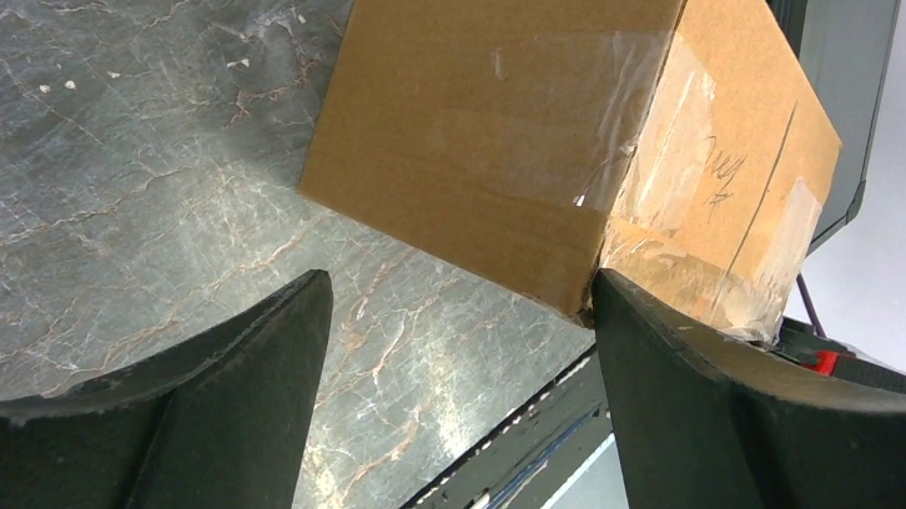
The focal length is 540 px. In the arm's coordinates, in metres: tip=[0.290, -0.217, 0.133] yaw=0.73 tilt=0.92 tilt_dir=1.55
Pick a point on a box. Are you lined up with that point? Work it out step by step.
Box: at (575, 127)
Where the gripper would land if lowered vertically: (271, 198)
Offset right in the image ≈ 0.028 m
Offset up in the image ≈ 0.041 m
Image right, in the arm's axes = (cos(yaw), sin(yaw)) = (cos(0.73), sin(0.73)) = (0.745, 0.667)
Image up, in the arm's axes = (-sin(yaw), cos(yaw)) = (-0.667, 0.745)
Move = offset right × image right + offset up × image up = 0.028 × (0.745, 0.667) + 0.041 × (-0.667, 0.745) = (-0.006, 0.049) m
Target = tip + move = (0.290, -0.217) + (-0.006, 0.049) = (0.284, -0.168) m
Length of the move = √((-0.006)² + 0.049²) = 0.049 m
Lined up (within 0.02 m)? 0.049 ≥ 0.02, so no
